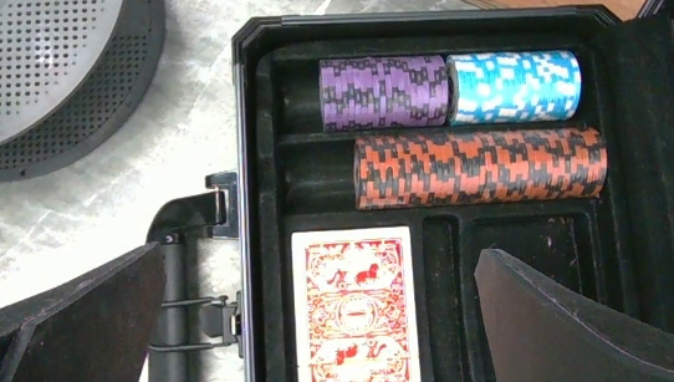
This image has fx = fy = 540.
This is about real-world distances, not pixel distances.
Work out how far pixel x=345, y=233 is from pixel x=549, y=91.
0.135 metres.
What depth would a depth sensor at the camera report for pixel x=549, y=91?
0.292 metres.
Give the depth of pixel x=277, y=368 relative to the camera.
0.274 metres.
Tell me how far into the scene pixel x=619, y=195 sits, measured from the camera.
0.288 metres.
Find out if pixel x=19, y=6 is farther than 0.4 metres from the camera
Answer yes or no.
No.
